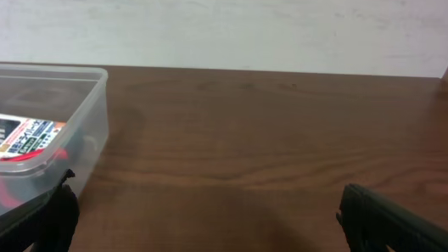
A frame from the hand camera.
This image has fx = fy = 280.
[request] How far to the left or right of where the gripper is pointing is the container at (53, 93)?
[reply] 8.2 in left
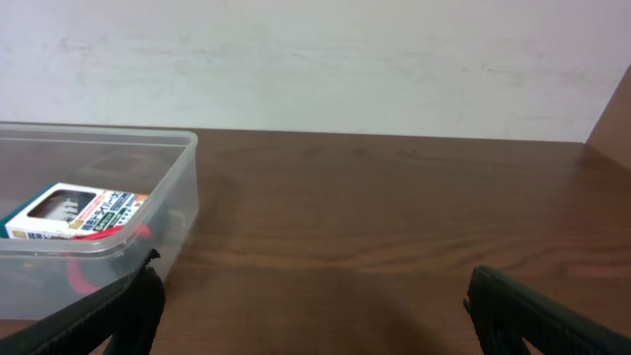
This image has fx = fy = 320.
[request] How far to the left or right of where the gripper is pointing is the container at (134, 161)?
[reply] 8.2 in left
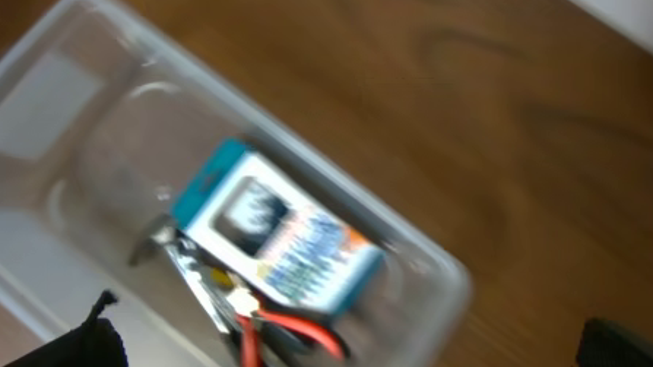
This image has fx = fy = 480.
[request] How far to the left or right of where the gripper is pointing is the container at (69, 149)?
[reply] 9.3 in left
